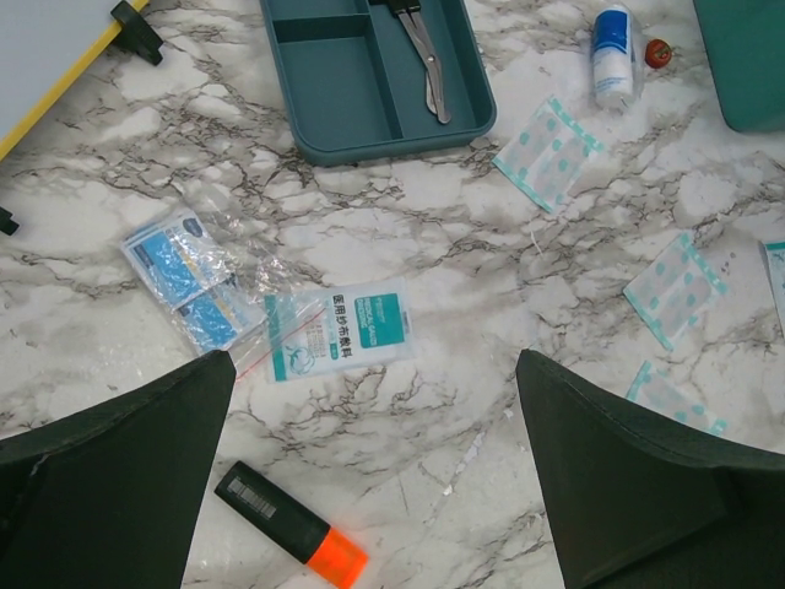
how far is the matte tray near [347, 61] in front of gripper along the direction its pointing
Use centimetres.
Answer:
Around 30.1 centimetres to go.
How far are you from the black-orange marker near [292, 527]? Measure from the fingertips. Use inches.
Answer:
roughly 7.8 inches
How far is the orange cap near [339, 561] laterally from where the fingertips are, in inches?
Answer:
For the orange cap near [339, 561]: 1.2 inches to the left.
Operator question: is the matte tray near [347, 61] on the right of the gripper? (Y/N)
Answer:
N
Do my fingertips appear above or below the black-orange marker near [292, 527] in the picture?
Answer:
The fingertips appear above the black-orange marker near [292, 527] in the picture.
